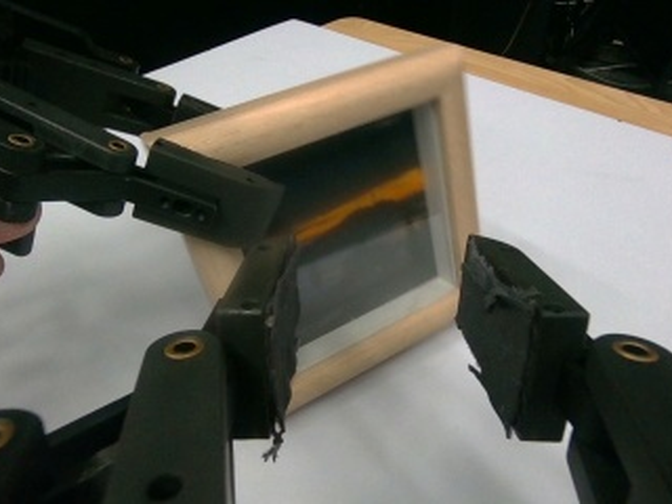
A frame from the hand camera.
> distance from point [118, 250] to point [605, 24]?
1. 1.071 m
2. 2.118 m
2
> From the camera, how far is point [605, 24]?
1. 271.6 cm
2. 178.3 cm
2
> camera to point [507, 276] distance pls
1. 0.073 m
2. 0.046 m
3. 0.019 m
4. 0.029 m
1
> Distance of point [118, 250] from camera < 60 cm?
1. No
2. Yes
2
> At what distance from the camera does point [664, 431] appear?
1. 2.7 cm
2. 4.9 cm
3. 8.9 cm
2
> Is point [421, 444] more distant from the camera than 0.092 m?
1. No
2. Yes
2
